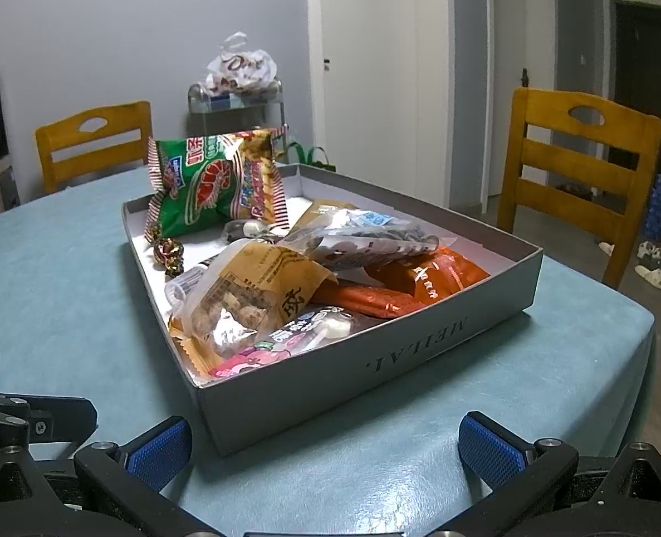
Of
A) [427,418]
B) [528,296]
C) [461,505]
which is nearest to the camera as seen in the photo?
[461,505]

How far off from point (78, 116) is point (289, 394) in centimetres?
146.4

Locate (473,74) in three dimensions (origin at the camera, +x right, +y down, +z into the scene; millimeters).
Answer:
(859, -1206, 2241)

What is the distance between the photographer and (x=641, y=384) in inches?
8.61

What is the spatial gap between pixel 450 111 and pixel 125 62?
68.24 inches

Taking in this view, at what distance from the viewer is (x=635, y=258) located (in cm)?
207.4

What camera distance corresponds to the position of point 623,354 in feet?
0.614

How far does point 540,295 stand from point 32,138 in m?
1.642

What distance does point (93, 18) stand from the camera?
3.789ft

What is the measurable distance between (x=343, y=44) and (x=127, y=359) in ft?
6.698

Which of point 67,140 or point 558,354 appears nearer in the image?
point 558,354

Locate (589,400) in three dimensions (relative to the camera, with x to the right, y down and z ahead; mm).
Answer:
(124, 59, 161)

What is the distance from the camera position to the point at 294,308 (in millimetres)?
203

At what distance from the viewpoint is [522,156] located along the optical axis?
0.985 metres

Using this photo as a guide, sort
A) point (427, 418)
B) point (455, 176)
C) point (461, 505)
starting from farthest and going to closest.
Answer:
1. point (455, 176)
2. point (427, 418)
3. point (461, 505)

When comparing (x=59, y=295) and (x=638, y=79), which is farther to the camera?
(x=638, y=79)

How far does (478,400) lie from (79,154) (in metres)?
1.560

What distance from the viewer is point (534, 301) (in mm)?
234

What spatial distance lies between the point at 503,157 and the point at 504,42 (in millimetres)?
930

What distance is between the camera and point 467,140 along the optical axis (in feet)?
7.891

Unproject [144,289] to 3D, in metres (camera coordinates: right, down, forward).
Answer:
(-0.130, 0.012, 0.271)

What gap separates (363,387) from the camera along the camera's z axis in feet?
0.548

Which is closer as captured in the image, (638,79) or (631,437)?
(631,437)
